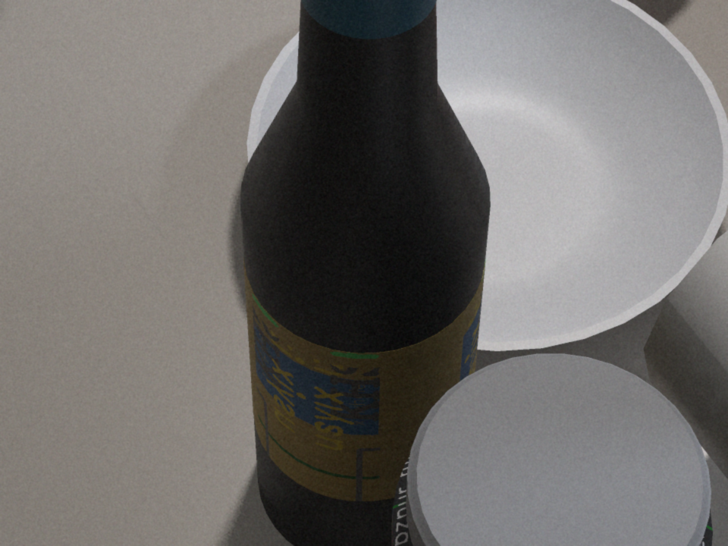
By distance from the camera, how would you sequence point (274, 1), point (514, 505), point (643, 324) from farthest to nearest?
point (274, 1) → point (643, 324) → point (514, 505)

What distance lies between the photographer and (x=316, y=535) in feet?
2.036

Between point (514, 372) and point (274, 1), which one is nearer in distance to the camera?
point (514, 372)

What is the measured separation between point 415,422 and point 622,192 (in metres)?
0.159

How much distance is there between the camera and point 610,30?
0.713 metres

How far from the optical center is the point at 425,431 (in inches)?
18.98

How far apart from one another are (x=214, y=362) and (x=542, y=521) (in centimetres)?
21.7

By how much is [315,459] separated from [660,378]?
0.093 metres

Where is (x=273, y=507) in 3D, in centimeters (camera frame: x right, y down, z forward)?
(-2.6, 6.6, 62.9)

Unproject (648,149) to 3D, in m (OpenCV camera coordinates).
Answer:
(0.090, -0.039, 0.701)

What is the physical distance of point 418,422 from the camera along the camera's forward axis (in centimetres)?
57.1

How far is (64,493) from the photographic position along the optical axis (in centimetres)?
64.4

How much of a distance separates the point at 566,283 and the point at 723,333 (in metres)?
0.150

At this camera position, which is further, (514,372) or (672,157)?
(672,157)

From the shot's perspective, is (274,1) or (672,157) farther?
(274,1)

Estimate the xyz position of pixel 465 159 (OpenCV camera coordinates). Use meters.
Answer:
(0.023, -0.026, 0.517)

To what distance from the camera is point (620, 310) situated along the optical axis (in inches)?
25.62

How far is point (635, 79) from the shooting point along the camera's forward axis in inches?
27.93

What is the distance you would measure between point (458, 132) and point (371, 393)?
0.248 ft

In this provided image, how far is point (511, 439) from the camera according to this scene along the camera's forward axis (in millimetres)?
481

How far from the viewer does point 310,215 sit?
1.665ft

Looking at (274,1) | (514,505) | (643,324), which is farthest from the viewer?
(274,1)

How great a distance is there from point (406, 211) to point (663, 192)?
204 millimetres
